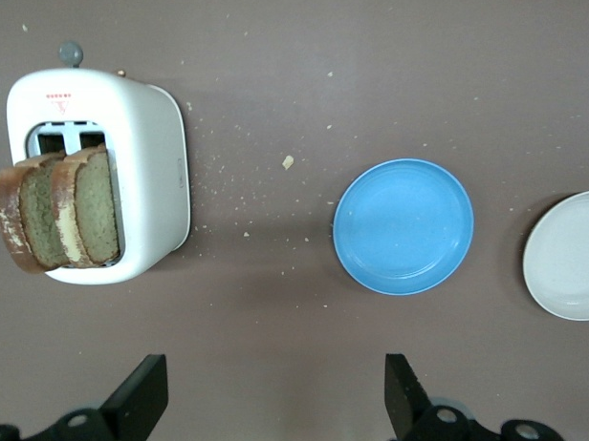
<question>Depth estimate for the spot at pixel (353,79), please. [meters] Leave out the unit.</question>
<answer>0.504</answer>
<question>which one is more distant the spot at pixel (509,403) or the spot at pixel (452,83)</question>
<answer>spot at pixel (509,403)</answer>
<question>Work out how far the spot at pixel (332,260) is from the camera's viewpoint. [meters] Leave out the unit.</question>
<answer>0.557</answer>
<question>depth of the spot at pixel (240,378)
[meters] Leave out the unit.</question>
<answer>0.601</answer>
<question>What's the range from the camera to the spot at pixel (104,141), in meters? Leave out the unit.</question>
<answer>0.402</answer>
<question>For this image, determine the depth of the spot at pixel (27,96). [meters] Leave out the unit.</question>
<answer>0.357</answer>
